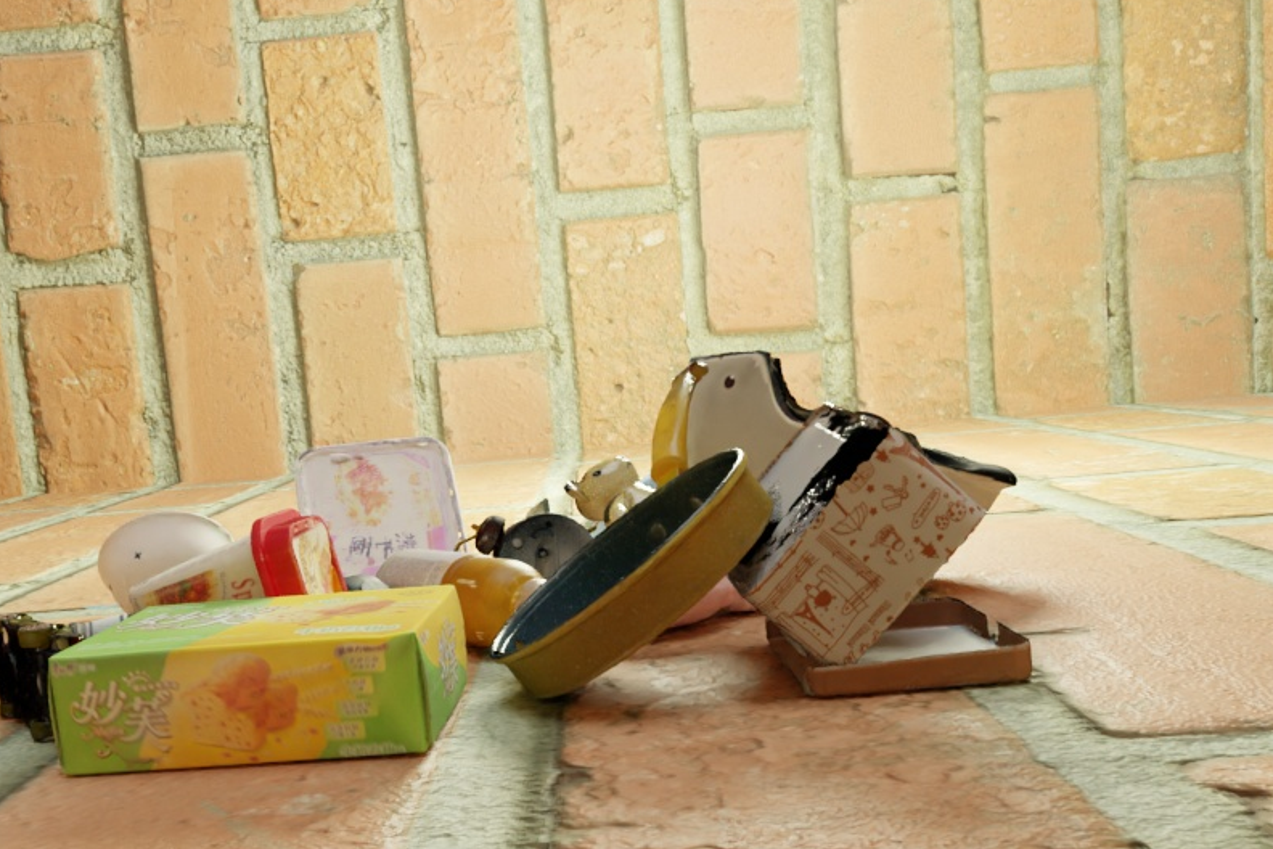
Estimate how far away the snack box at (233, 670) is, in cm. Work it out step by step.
Edge pixels: (48, 694), (468, 668)
True size ~ 24.7 cm
Apparent size = sqrt((468 - 48)**2 + (694 - 668)**2) = 421 px
Focal length ~ 1470 px
Depth = focal length * true size / apparent size = 1470 * 24.7 / 421 = 86.2 cm
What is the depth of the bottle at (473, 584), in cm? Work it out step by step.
Edge pixels: (389, 555), (497, 634)
True size ~ 9.7 cm
Apparent size = sqrt((497 - 389)**2 + (634 - 555)**2) = 134 px
Depth = focal length * true size / apparent size = 1470 * 9.7 / 134 = 106.4 cm
